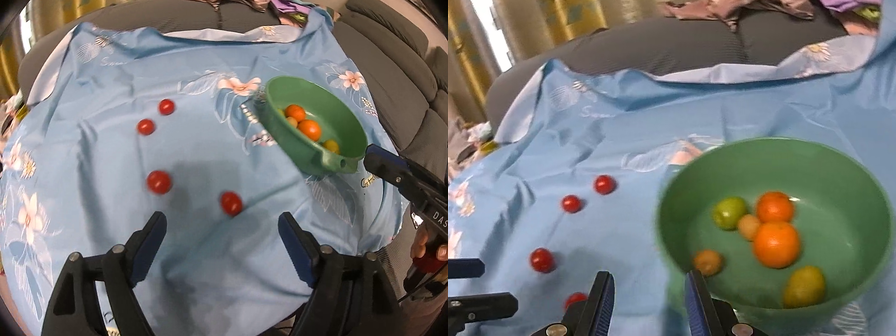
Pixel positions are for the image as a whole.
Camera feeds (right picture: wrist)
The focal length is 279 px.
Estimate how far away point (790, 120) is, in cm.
40.6
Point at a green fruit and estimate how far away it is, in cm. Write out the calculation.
Location: (729, 213)
Edge pixels: (716, 204), (740, 219)
Size in the image = √((740 − 716)² + (219 − 204)²) = 28 px
Physical size ≈ 3.0 cm
Depth = focal length × physical size / size in the image = 279 × 3.0 / 28 = 29.9 cm
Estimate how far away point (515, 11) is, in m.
0.835
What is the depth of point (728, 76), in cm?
55.2
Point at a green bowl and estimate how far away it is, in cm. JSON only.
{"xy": [866, 186], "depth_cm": 19.7}
